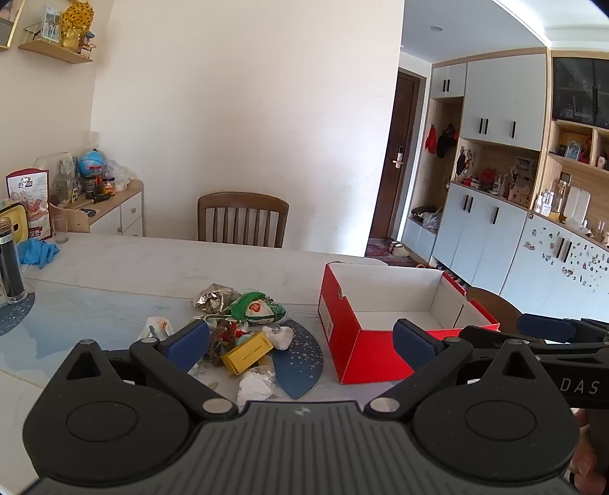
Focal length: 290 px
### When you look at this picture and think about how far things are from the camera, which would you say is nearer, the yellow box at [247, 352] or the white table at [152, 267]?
The closer one is the yellow box.

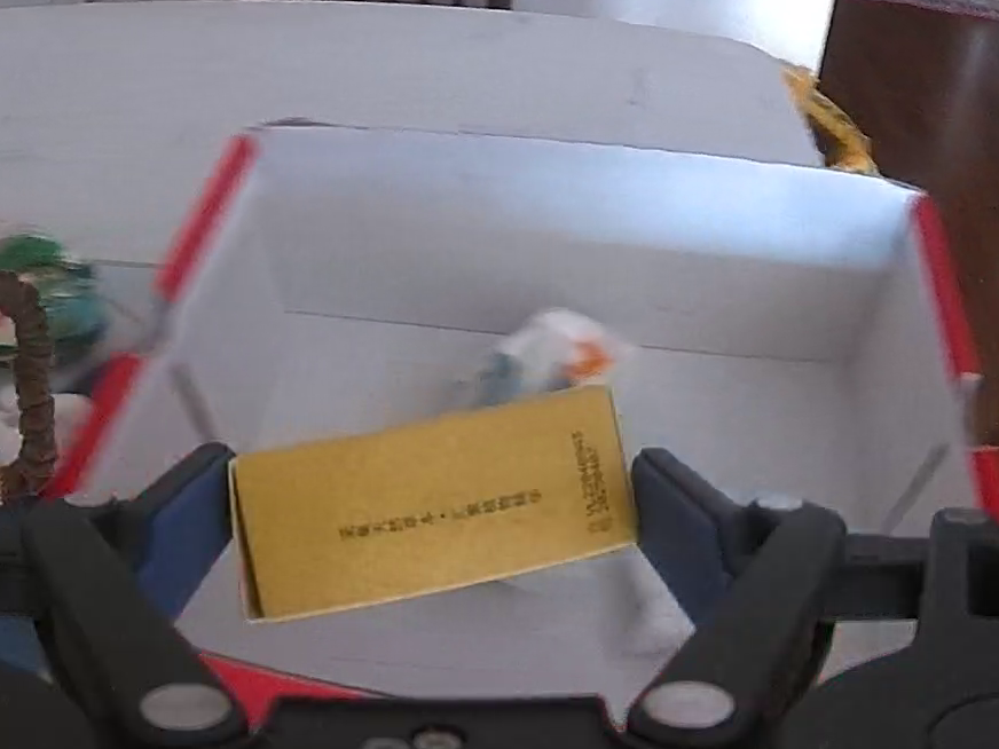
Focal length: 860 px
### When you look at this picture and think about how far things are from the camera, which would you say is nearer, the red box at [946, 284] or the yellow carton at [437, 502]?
The closer one is the yellow carton.

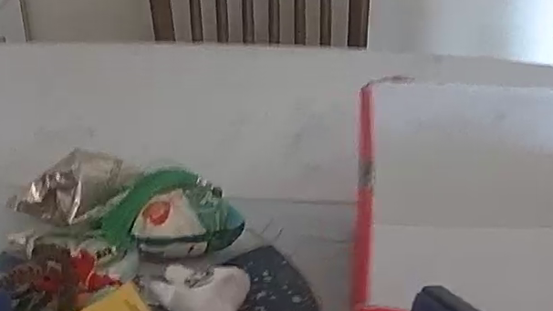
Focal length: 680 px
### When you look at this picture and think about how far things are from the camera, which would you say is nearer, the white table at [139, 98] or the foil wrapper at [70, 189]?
The closer one is the foil wrapper.

